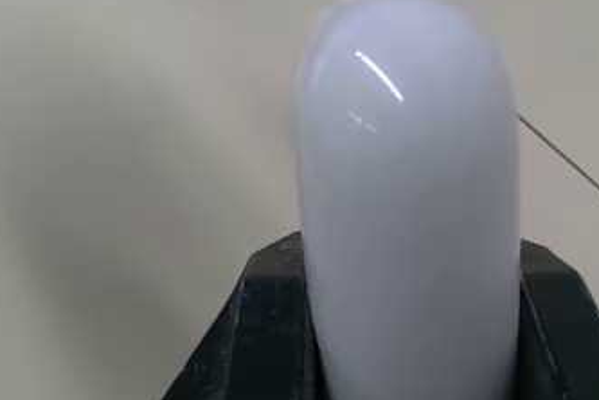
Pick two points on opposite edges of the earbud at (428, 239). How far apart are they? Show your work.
Physical size ≈ 2.1 cm
Edge pixels: (304, 241), (518, 238)
Size in pixels = √((518 - 304)² + (241 - 238)²) = 214 px
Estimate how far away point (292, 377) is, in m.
0.061
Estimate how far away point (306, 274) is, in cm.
7.2
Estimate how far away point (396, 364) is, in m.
0.065
